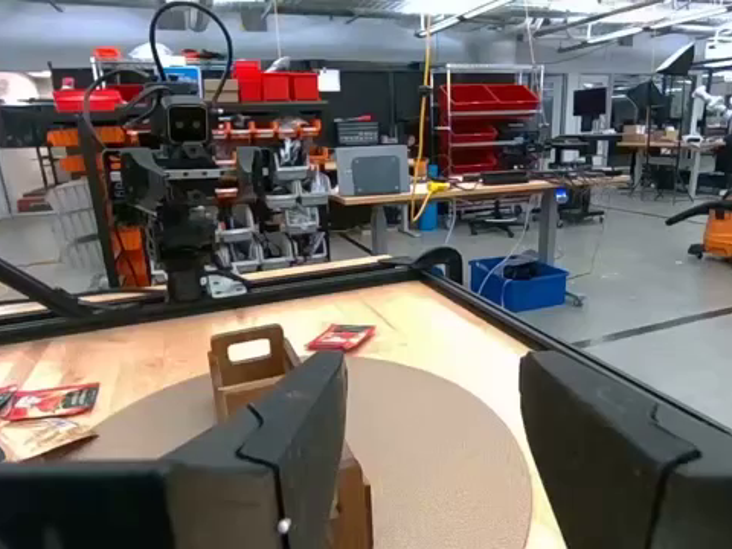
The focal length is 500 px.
Question: Camera-to-point at (49, 28) range? Use m.
Answer: Approx. 4.48 m

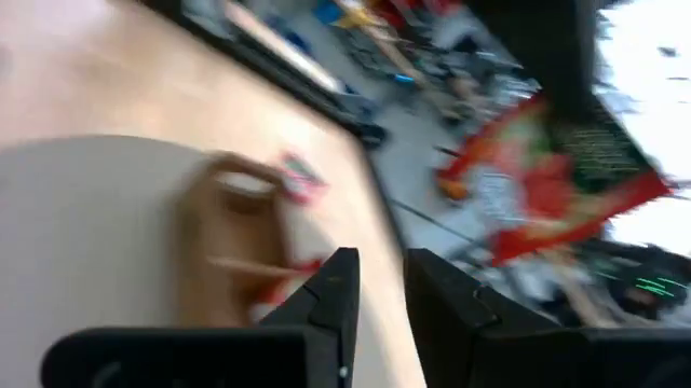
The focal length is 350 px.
Question: Camera-to-point at (415, 186) range? Use m.
Answer: Approx. 3.42 m

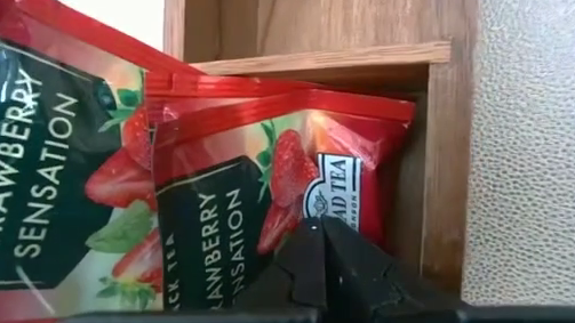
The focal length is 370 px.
Question: Camera-to-point at (113, 152) range? Use m.
Answer: Approx. 0.08 m

